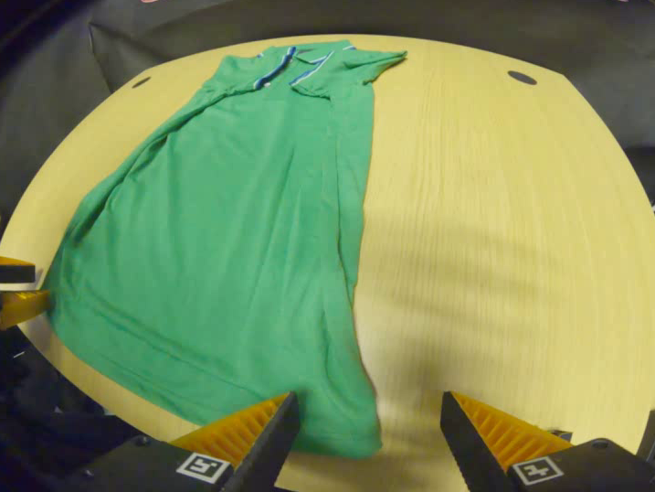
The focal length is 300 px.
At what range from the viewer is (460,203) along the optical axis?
209mm

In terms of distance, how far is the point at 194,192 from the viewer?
0.788ft

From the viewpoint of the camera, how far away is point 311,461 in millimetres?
128

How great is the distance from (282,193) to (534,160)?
0.247 m

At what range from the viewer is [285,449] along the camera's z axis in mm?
106

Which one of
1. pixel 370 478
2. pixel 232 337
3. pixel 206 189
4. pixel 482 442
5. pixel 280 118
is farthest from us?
pixel 280 118

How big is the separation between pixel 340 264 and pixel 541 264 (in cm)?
14.9

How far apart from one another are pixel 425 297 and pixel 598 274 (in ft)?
0.523

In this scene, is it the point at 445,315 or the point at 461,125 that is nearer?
the point at 445,315

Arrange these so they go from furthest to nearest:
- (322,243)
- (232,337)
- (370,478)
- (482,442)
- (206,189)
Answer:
(206,189) > (322,243) > (232,337) > (370,478) > (482,442)

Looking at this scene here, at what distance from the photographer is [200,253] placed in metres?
0.206

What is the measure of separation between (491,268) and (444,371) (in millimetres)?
87

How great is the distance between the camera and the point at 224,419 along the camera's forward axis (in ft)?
0.342

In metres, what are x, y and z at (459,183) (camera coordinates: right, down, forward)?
(0.107, -0.061, 0.221)

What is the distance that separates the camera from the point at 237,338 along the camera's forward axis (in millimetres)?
171

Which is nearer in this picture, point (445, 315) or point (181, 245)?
point (445, 315)

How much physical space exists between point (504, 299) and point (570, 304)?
5.9 centimetres

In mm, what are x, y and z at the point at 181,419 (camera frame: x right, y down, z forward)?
(-107, 127, 147)

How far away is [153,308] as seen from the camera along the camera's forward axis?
0.186 meters

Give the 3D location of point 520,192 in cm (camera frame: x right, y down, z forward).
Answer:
(16.4, -5.8, 21.1)

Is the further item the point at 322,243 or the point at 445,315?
the point at 322,243

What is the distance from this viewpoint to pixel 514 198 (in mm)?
207

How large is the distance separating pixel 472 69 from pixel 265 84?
12.72 inches
